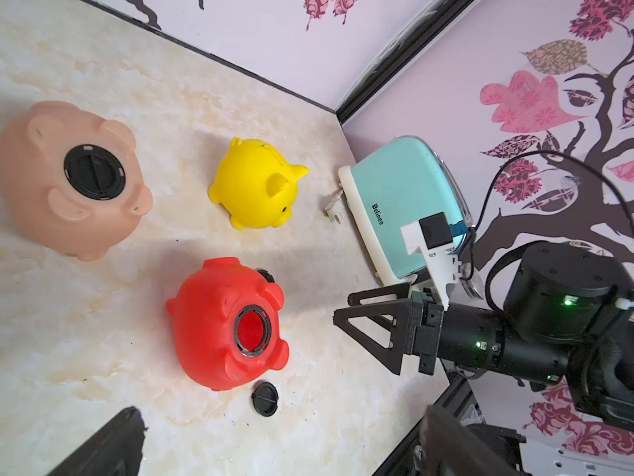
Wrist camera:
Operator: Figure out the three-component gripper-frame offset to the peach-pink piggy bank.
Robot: Travel 15.4 cm left, 2.6 cm up and 16.0 cm forward.
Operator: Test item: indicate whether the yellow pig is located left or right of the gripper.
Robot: Should be left.
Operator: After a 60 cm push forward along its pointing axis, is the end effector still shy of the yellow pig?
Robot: No
